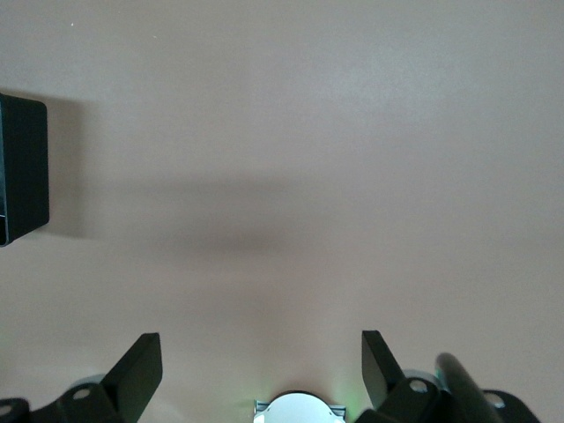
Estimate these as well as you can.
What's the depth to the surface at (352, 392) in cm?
68.6 centimetres

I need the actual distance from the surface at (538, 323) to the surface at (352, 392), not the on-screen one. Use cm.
37.0 centimetres

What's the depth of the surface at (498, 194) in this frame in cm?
56.5 centimetres

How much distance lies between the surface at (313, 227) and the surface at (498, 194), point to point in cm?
31.4 centimetres

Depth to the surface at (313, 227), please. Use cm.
60.7 centimetres

